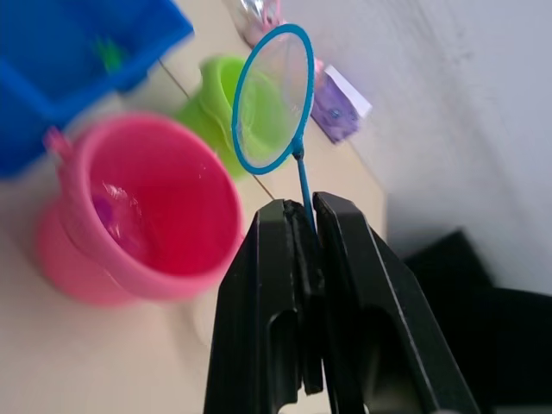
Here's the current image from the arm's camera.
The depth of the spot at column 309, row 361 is 65 millimetres.
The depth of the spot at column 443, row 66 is 656 millimetres.
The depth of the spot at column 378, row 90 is 708 millimetres.
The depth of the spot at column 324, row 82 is 597 millimetres.
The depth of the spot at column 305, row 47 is 167 millimetres.
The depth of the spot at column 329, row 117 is 629 millimetres.
